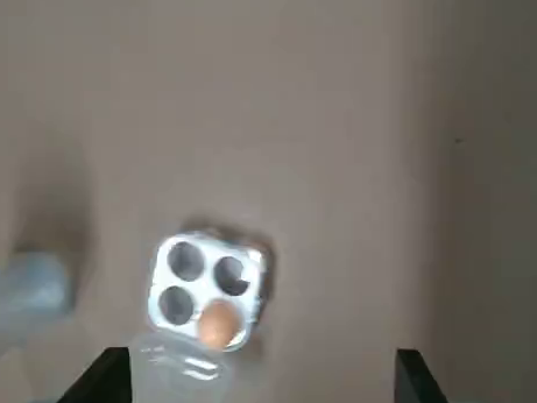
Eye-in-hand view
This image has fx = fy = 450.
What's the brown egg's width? About 3.6 centimeters
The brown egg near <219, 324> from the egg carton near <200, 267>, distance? About 6.1 centimeters
